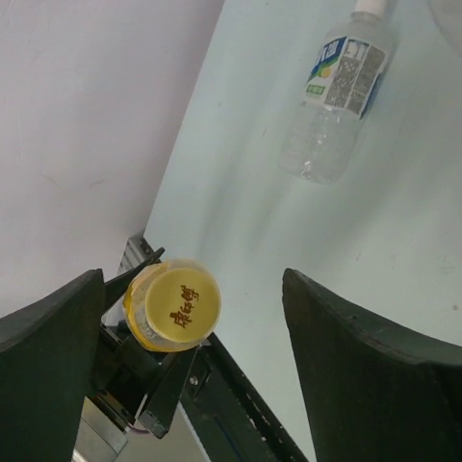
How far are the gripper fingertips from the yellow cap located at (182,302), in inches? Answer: 0.5 inches
